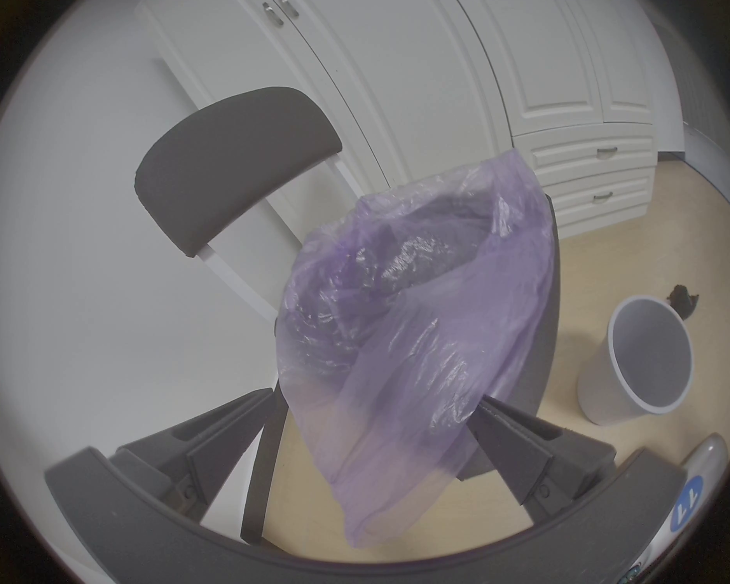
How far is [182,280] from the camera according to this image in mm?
504

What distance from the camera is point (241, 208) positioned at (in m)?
0.284

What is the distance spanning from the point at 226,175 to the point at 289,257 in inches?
29.57

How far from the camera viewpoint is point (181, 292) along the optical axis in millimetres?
495

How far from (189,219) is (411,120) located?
558 millimetres

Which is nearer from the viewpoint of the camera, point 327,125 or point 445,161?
point 327,125

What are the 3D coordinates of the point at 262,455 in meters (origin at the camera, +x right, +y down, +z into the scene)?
(-0.356, 0.571, 0.531)

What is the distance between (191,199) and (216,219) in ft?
0.159

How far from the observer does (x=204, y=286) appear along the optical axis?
575 millimetres

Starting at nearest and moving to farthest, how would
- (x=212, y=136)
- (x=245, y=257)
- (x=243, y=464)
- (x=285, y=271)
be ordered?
(x=212, y=136), (x=243, y=464), (x=245, y=257), (x=285, y=271)

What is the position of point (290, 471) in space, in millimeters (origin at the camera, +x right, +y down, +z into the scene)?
(-256, 618, 520)

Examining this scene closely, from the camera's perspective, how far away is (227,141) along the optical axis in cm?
23.8

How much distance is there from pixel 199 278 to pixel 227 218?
46.0 cm

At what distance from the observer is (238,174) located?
261 mm

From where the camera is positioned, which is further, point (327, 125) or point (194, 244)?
point (327, 125)

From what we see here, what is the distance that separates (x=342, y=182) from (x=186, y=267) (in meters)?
0.568

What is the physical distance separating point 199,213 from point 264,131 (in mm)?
186

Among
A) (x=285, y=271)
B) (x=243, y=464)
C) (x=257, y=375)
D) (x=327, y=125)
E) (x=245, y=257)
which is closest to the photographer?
(x=327, y=125)

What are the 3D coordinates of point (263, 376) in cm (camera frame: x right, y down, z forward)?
(-39.5, 33.0, 69.8)

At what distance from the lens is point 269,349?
757mm

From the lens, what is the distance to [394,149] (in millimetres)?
496

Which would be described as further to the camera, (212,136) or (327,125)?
(327,125)

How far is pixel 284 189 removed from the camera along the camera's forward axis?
60.9cm
